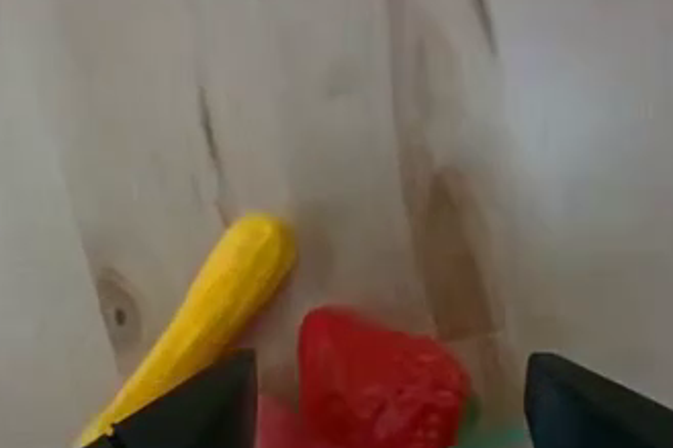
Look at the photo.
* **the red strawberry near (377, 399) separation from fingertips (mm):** 7
